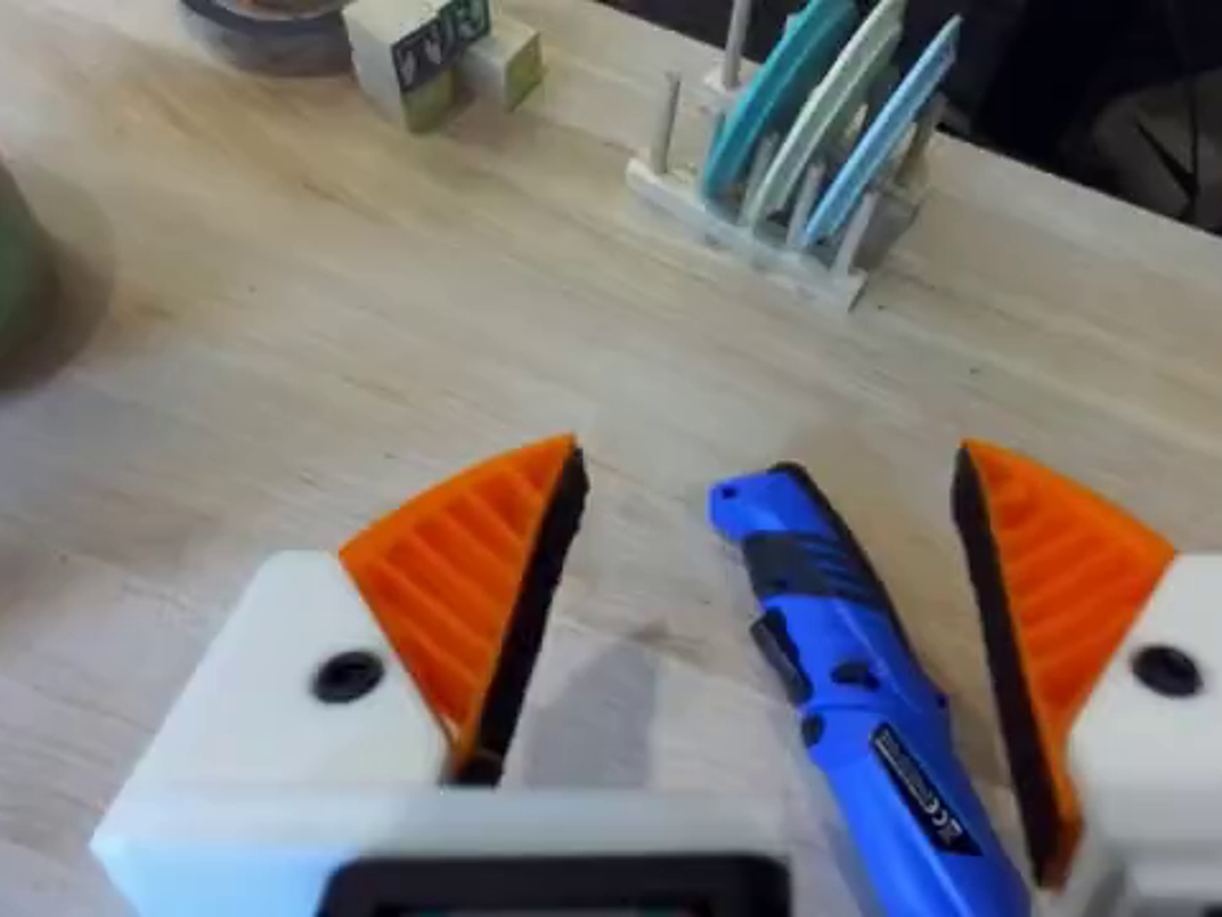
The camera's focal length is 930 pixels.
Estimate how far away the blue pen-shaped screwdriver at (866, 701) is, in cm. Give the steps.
Actual size ≈ 4.9 cm
Opposite edges: (804, 731), (925, 673)
Size in the image = √((925 - 804)² + (731 - 673)²) = 134 px
Distance from the camera = focal length · actual size / size in the image = 930 · 4.9 / 134 = 34.0 cm
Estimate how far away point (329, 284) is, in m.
0.418
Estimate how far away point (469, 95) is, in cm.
47.6
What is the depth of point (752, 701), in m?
0.362
